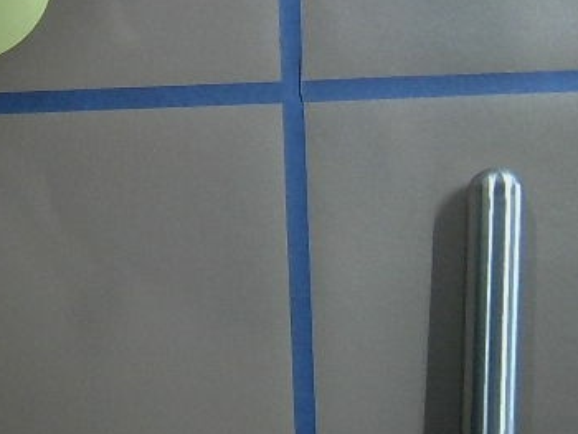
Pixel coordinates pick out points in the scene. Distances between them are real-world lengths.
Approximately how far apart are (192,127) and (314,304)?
3.89 inches

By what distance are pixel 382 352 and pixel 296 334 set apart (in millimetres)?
41

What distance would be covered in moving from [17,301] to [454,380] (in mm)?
206

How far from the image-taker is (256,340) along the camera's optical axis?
35.3cm

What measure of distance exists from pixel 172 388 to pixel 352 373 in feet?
0.275

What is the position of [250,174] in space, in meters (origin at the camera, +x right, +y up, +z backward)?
(-0.018, 0.020, -0.357)

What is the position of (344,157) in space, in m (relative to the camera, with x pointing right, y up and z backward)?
(0.025, 0.027, -0.363)

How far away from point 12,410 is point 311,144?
0.605 ft

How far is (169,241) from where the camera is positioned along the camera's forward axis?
0.350 metres

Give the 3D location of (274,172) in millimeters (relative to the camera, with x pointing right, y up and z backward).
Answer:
(-7, 20, -358)

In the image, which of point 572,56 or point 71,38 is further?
point 572,56

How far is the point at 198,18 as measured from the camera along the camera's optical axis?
14.07 inches

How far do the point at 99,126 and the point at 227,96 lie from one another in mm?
60

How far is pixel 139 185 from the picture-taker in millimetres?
349

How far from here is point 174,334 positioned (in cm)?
34.8

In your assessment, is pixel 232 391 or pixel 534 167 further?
pixel 534 167

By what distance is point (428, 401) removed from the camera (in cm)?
36.2

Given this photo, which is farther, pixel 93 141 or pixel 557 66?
pixel 557 66

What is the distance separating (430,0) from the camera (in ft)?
1.222

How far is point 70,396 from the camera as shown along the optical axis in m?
0.339

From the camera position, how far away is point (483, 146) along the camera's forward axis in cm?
37.2
